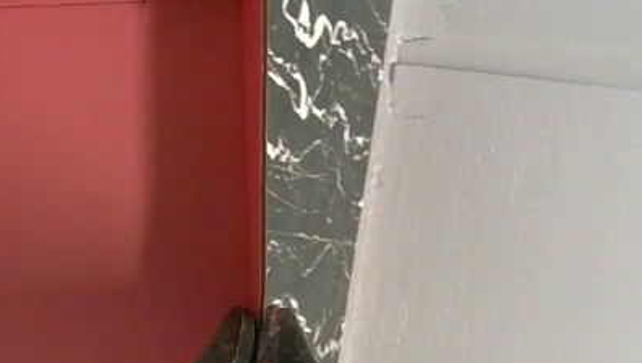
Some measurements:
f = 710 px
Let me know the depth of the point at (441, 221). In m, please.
Close to 0.585 m.

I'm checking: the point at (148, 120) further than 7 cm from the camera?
yep

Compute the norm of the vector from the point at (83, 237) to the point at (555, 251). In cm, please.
They're about 47.4 cm apart.

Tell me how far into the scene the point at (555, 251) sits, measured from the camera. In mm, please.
It's 558 mm away.

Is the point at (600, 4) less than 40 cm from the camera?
nope

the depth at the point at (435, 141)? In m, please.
Approximately 0.594 m.

